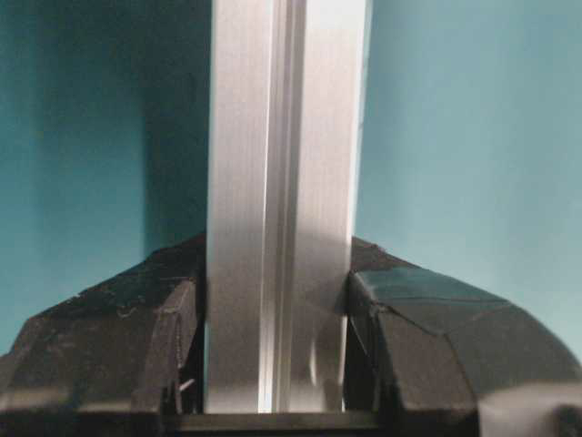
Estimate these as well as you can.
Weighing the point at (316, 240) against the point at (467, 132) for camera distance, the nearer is the point at (316, 240).
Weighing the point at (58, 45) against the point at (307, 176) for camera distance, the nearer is the point at (307, 176).
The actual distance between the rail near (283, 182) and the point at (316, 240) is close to 14 mm.
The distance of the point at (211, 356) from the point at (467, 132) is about 102 mm.
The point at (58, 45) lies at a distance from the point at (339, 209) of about 100 mm.
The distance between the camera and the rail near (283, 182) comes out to 119 mm.
